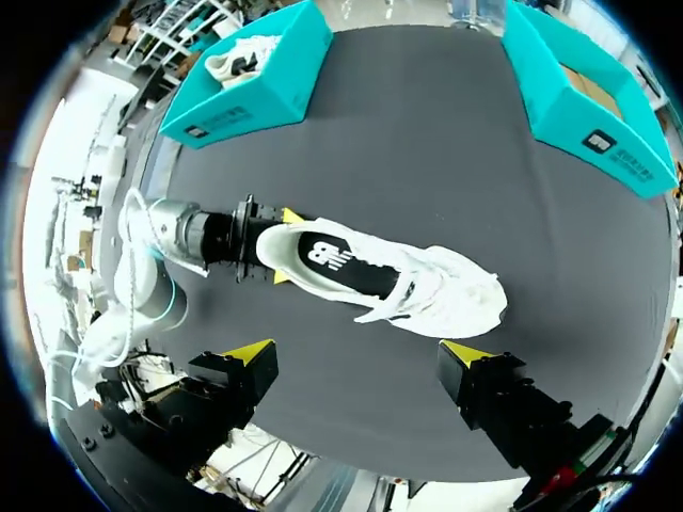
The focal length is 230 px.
Input: I'm trying to figure out how much farther back the spot at pixel x=180, y=172 is than the spot at pixel x=322, y=220. Any idea in millimetres? A rough figure will do.
Output: 132
Input: How far apart, point to point, are the spot at pixel x=329, y=441 and the spot at pixel x=218, y=143 in millimetres? A rough figure will do.
Output: 695
Input: What distance is the spot at pixel x=422, y=124 from the camera at in millimetres? A rough figure will do.
Output: 285
Input: From this vantage point, how far off is the spot at pixel x=412, y=184 in millimetres? A rough figure will do.
Output: 292
Input: the depth at the spot at pixel x=218, y=143 in millimetres? A rough figure will do.
Output: 406
Input: I need to know: is the spot at pixel x=206, y=195 nearer the camera than the spot at pixel x=329, y=441 is? Write 1 for yes and 0 for no.
Output: 0
Input: Quick check: how far is the spot at pixel x=422, y=124 from the spot at pixel x=180, y=172 in millimetres? A rough figure will do.
Output: 631
Input: How distant is the spot at pixel x=206, y=195 from the spot at pixel x=412, y=184 in millimetres? A rough figure will do.
Output: 438
